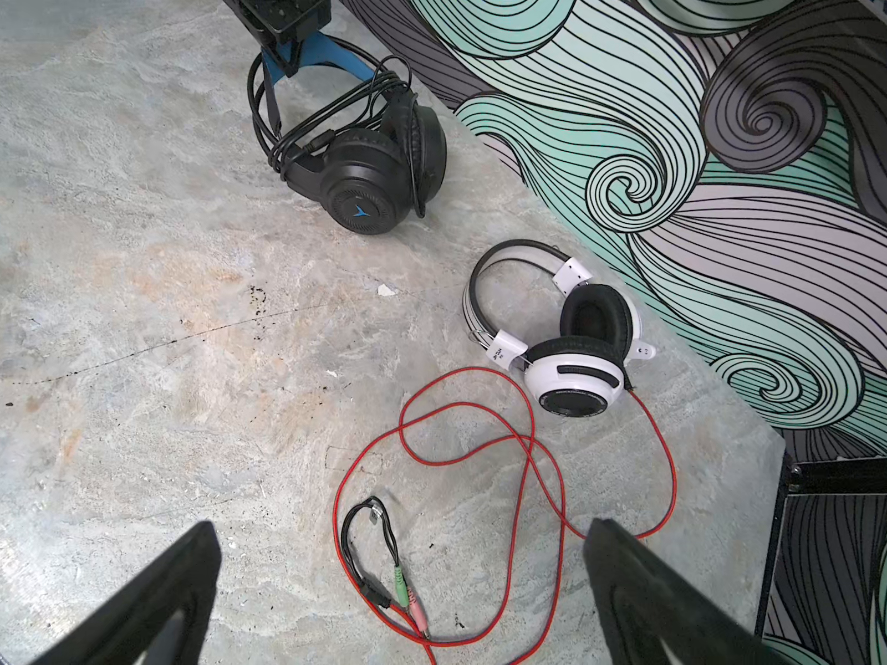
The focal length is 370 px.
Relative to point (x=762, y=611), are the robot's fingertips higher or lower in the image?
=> Higher.
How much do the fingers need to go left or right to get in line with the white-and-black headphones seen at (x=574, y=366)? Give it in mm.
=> 174mm right.
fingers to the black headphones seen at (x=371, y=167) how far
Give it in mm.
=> 346mm.
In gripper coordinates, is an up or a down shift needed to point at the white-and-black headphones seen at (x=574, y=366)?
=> Down.
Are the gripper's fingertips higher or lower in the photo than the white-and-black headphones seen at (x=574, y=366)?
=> Lower.
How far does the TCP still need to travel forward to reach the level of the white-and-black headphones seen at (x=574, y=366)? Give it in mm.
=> 254mm.
